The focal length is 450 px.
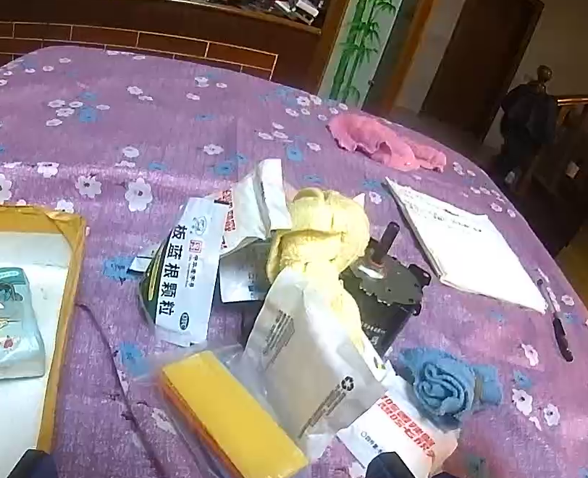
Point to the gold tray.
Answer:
(66, 282)

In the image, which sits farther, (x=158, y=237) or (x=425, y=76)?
(x=425, y=76)

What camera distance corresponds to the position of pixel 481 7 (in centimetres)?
406.9

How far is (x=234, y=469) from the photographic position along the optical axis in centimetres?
17.7

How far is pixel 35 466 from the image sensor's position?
0.08 m

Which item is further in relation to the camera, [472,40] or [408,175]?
[472,40]

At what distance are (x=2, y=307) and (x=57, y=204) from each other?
0.15 m

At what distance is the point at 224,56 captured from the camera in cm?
123.2

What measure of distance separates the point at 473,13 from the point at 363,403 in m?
5.10

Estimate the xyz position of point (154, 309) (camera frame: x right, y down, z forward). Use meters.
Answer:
(-0.079, 0.039, 0.241)

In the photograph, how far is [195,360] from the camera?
22.1cm

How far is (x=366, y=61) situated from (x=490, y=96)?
3.81 meters

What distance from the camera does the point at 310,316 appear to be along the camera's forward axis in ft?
0.68

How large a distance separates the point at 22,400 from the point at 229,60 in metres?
1.23

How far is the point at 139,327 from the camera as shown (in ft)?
0.80

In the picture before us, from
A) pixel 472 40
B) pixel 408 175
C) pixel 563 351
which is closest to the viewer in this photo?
pixel 563 351

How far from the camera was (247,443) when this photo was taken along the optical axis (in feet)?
0.62

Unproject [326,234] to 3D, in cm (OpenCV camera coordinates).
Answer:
(1.8, -0.3, 24.6)
